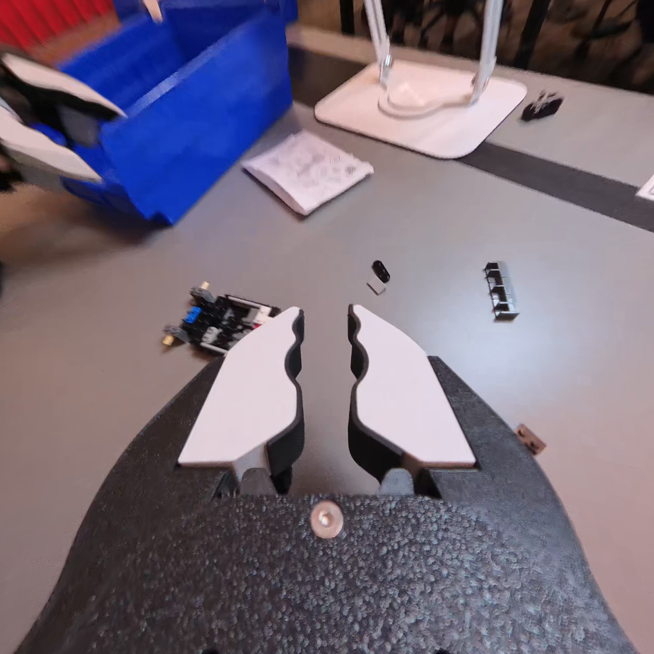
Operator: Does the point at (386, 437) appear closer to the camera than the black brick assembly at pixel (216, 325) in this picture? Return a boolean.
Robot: true
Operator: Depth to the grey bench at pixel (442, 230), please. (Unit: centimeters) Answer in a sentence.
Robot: The z-distance from the camera to the grey bench at pixel (442, 230) is 25 centimeters.
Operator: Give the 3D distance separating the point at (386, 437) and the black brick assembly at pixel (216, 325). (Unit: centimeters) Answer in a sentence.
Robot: A straight line from the point at (386, 437) to the black brick assembly at pixel (216, 325) would be 21 centimeters long.
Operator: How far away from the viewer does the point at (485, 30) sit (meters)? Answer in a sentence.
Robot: The point at (485, 30) is at a depth of 0.26 meters.
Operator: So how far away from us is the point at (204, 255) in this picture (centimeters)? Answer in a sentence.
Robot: The estimated depth of the point at (204, 255) from the camera is 28 centimeters.
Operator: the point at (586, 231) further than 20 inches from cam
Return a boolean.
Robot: false
